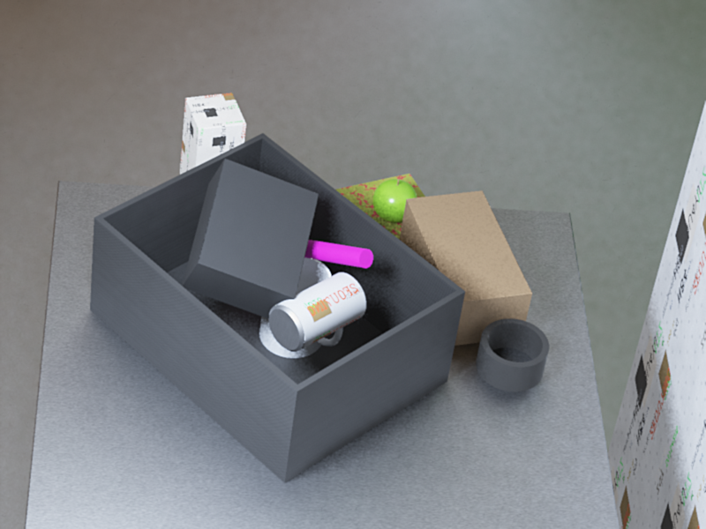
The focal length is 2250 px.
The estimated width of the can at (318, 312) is 0.2 feet.
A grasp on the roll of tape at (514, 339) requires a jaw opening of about 0.3 feet.
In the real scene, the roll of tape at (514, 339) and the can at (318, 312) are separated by 1.1 feet, point to point.
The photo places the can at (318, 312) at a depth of 9.5 feet.
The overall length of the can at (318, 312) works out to 0.4 feet.
